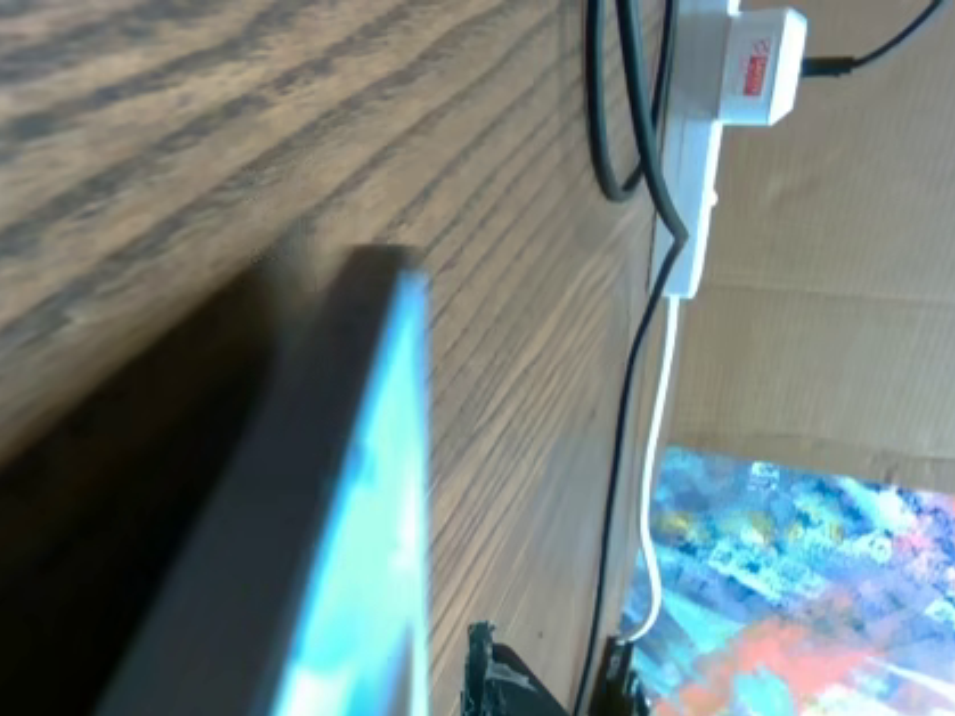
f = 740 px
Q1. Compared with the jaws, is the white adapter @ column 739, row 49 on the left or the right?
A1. right

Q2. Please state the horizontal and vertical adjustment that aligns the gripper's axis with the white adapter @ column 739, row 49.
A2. right: 0.166 meters, up: 0.073 meters

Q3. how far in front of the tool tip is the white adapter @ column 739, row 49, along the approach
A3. 0.317 meters

